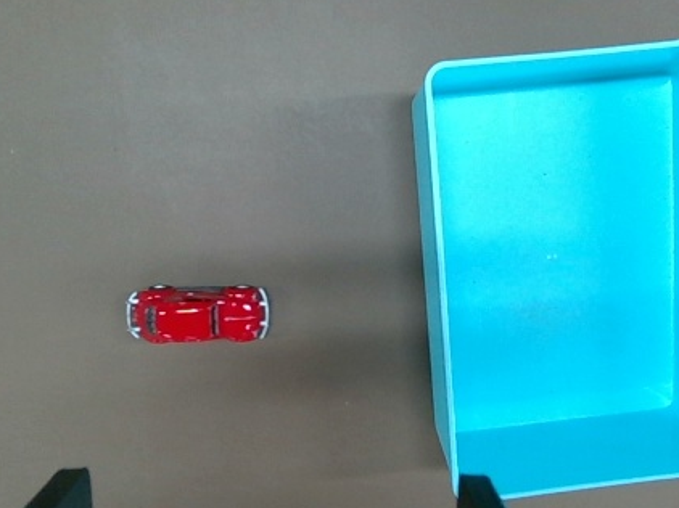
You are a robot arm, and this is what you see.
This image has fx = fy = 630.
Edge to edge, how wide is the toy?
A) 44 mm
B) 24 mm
A
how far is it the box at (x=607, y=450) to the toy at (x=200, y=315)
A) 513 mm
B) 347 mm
B
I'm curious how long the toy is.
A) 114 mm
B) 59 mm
A
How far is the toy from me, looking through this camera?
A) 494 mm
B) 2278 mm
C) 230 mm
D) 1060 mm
A
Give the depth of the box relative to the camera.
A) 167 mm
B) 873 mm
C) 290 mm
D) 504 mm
D
